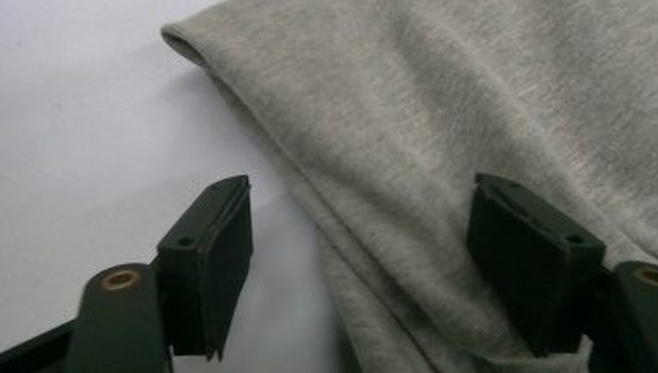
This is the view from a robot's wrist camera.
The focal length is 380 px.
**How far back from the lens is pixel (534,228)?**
7.0 cm

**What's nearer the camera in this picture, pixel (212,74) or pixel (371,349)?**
pixel (371,349)

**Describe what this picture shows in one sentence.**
Two dark gripper fingers are positioned around the edge of a folded grey cloth lying on a plain white surface.

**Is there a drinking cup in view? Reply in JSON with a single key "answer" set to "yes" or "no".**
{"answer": "no"}

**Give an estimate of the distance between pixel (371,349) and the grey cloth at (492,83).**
6.9 cm

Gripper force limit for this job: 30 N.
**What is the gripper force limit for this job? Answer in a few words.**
30 N

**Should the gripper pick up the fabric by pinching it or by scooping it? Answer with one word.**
Pinching

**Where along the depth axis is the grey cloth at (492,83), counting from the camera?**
9.4 cm

